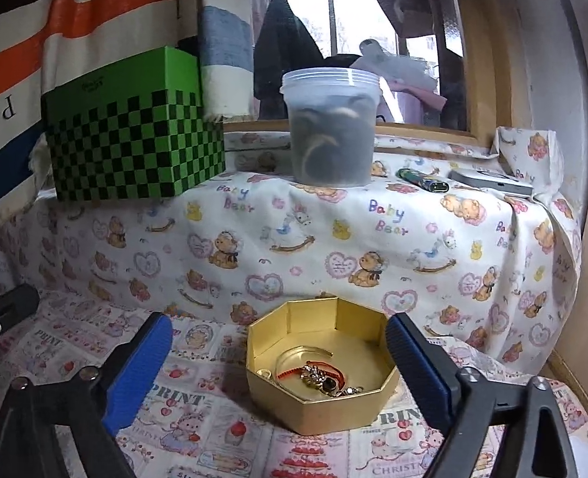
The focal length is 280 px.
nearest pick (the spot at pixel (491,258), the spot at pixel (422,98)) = spot at pixel (491,258)
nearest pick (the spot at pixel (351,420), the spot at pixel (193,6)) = spot at pixel (351,420)
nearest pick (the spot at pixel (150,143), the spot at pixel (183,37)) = spot at pixel (150,143)
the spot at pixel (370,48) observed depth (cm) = 35.7
